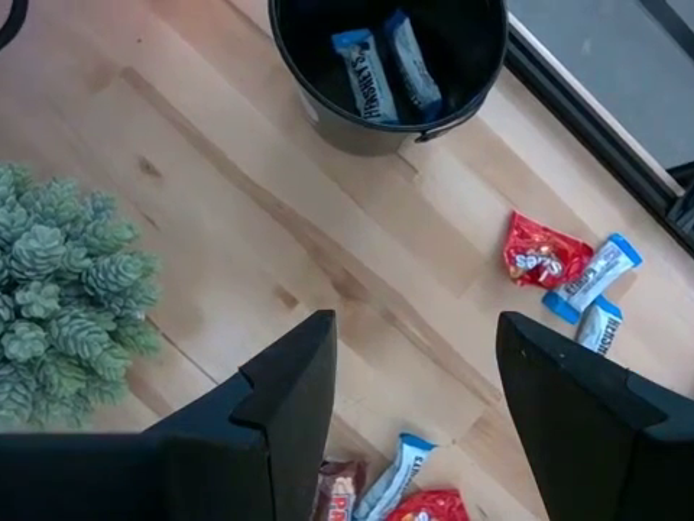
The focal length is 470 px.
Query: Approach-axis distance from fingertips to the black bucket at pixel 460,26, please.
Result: approximately 0.283 m
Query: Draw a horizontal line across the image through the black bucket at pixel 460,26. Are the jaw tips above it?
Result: no
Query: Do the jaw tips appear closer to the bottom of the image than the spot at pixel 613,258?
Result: yes
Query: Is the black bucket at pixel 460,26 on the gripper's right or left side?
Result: right
